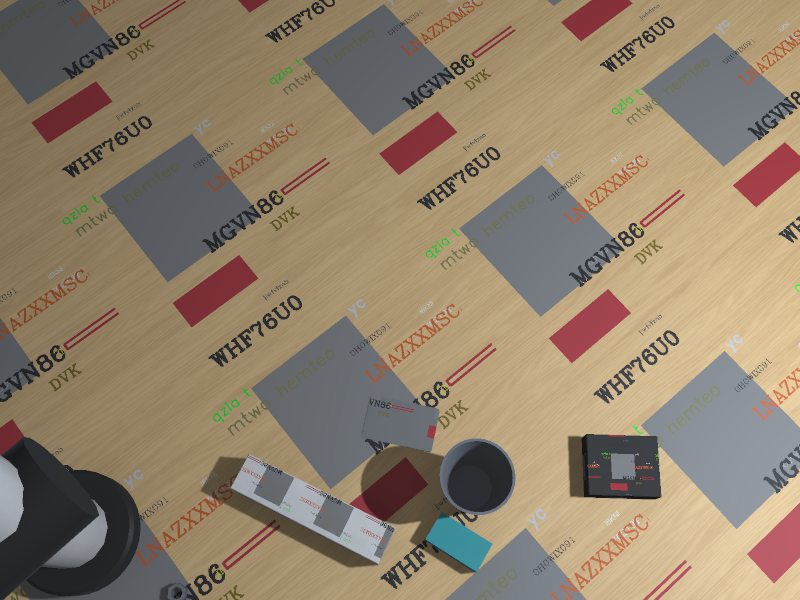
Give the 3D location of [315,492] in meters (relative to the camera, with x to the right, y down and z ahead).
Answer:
(-0.096, 0.219, 0.975)

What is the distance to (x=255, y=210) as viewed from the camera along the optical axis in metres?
1.133

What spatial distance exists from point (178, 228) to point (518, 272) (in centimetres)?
44.8

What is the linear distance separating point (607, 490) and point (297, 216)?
520mm

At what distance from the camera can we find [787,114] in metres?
1.191

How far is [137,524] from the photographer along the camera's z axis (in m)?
0.983

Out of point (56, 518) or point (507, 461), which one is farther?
point (507, 461)

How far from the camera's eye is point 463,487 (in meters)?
1.013

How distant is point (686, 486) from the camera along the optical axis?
1.020 meters

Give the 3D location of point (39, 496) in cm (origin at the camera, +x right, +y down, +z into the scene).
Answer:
(-32.5, 17.7, 77.3)

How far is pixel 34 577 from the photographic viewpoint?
945 mm

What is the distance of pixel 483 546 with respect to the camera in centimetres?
97.3

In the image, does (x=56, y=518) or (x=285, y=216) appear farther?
(x=285, y=216)

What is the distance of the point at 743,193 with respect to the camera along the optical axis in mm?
1150

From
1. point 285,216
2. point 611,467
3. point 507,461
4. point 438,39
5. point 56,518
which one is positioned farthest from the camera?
point 438,39

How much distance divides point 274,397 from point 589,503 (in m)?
0.399

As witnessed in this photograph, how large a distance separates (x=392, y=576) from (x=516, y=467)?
193mm

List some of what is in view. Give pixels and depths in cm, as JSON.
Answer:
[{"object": "card", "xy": [401, 423], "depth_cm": 104.0}]
